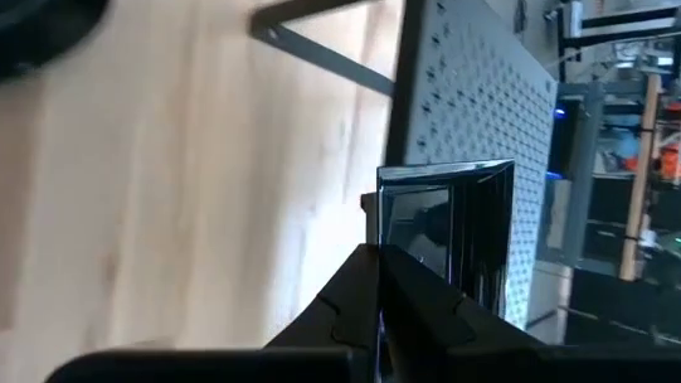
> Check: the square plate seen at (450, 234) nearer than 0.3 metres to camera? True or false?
True
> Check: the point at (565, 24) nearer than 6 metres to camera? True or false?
True
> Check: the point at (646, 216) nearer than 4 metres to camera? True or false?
True
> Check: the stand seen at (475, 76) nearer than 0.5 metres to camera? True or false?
True
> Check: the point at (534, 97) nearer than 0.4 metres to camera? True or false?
True
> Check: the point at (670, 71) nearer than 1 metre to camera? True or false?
False
